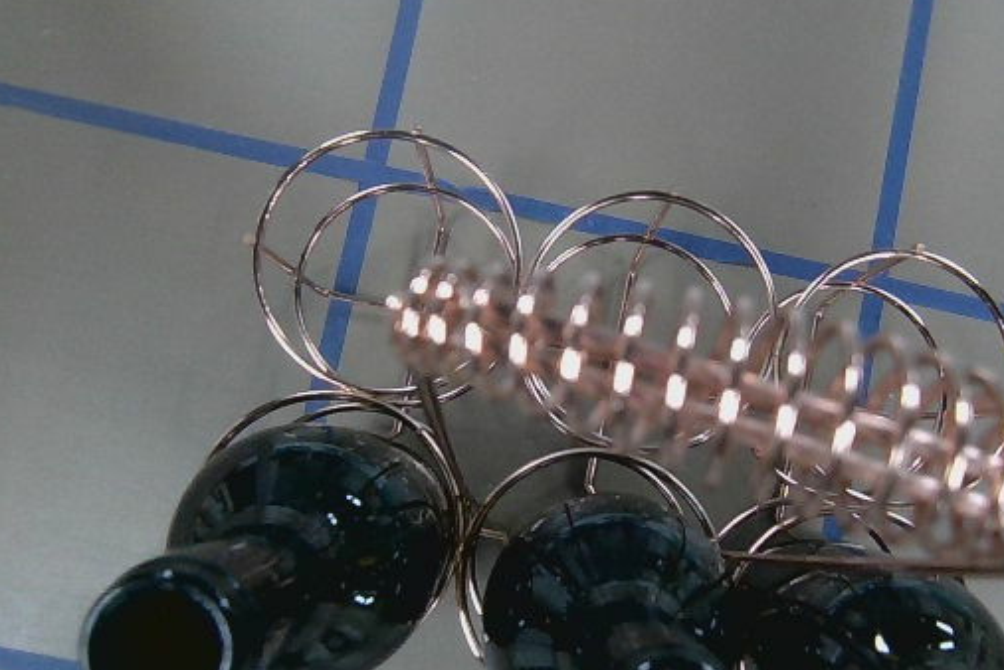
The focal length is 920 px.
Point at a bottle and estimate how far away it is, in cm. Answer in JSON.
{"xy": [301, 565], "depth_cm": 18.8}
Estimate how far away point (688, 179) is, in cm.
42.2
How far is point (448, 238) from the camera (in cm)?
41.2
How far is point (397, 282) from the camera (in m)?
0.409
